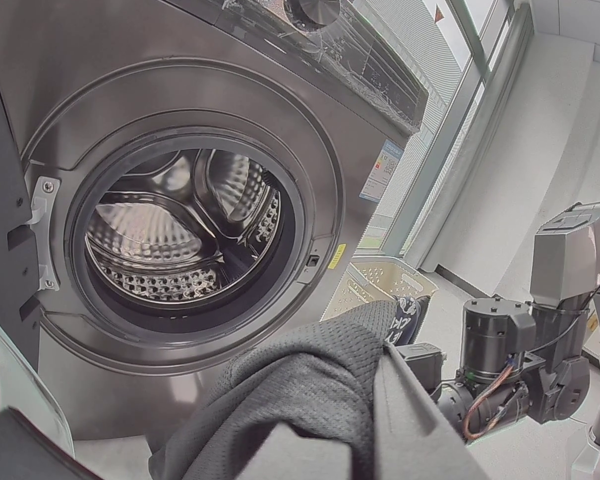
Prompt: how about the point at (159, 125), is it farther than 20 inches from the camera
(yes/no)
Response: No.

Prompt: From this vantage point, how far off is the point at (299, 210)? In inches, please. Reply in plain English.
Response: Along the camera's viewing axis, the point at (299, 210) is 15.0 inches out.

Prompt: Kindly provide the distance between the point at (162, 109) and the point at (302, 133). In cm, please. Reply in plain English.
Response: The real-world distance between the point at (162, 109) and the point at (302, 133) is approximately 16.8 centimetres.

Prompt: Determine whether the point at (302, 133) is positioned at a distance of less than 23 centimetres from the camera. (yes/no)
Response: No.

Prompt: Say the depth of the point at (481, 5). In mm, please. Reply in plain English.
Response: From the lens, the point at (481, 5) is about 1195 millimetres away.

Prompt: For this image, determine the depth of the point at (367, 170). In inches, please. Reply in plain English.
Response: Relative to the camera, the point at (367, 170) sits at a depth of 16.0 inches.

